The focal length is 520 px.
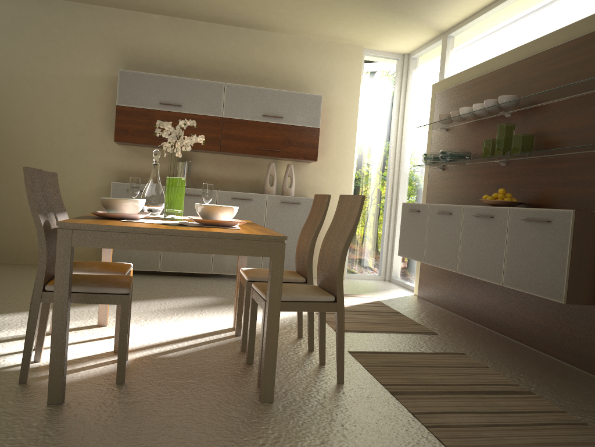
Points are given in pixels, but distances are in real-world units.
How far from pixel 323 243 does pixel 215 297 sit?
212 cm

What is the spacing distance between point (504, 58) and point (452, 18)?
1.16 metres

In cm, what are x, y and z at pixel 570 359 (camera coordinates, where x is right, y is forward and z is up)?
(184, 348, -92)

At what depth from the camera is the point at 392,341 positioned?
375 cm

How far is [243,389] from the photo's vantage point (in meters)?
2.58

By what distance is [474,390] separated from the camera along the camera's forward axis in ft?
9.22

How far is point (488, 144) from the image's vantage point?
166 inches

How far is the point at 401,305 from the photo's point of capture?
17.1ft

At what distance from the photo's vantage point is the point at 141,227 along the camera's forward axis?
2.25 metres

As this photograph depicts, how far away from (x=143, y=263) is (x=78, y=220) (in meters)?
3.56

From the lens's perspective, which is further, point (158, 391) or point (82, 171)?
point (82, 171)

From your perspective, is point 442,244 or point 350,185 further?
point 350,185

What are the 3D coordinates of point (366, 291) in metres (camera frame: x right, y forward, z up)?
(0.79, 5.90, -0.78)

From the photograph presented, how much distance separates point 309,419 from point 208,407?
0.46 meters

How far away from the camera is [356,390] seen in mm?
2682

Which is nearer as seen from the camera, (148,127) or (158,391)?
(158,391)

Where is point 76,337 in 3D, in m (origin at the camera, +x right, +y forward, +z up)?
(-1.38, 3.22, -0.71)

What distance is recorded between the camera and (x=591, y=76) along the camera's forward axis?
3464 millimetres

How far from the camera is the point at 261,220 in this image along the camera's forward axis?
6.05 metres

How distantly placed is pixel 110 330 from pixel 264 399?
1495 millimetres

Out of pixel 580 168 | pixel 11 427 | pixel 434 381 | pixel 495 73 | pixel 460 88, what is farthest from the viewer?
pixel 460 88

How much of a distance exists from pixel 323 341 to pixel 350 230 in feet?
2.47

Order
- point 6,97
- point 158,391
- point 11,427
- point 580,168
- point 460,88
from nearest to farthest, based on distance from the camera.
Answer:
point 11,427
point 158,391
point 580,168
point 460,88
point 6,97
